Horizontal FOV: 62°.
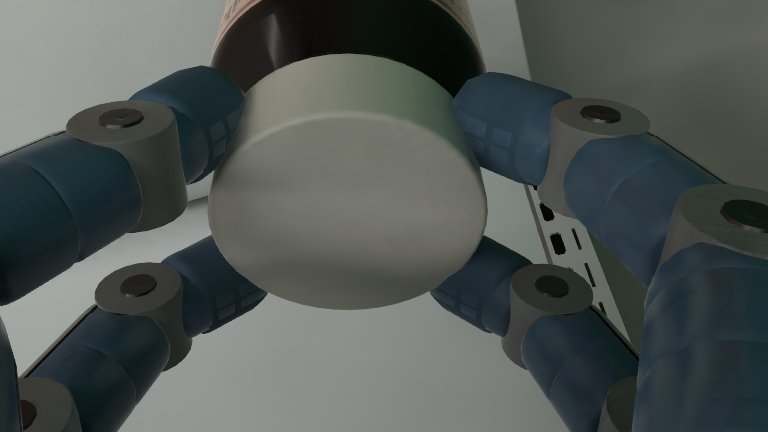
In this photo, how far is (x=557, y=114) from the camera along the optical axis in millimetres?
107

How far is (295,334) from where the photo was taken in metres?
0.362

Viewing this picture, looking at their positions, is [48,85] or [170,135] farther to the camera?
[48,85]

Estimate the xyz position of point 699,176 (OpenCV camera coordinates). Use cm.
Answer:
(4.4, -0.5, 8.8)

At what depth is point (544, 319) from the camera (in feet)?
0.395

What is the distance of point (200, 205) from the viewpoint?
477 mm

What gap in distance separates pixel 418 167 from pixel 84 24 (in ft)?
1.101

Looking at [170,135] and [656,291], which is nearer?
[656,291]

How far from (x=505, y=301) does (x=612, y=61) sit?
57.8cm

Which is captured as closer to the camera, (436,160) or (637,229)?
(637,229)

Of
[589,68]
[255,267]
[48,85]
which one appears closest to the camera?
[255,267]

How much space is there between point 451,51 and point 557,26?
634 mm

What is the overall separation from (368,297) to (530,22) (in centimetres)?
66.7

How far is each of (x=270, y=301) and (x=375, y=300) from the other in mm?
256

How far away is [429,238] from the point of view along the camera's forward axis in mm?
127

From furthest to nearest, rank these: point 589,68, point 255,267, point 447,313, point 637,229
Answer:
point 589,68 > point 447,313 > point 255,267 > point 637,229

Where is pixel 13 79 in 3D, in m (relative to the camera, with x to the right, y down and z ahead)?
(-0.231, -0.085, 0.399)

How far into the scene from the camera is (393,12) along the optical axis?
0.127 m

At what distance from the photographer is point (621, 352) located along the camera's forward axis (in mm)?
112

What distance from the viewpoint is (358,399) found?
320mm

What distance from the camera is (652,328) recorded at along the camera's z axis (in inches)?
2.77

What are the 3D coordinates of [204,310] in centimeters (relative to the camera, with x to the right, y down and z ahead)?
(-3.6, 1.9, 12.8)

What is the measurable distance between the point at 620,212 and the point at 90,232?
0.246ft
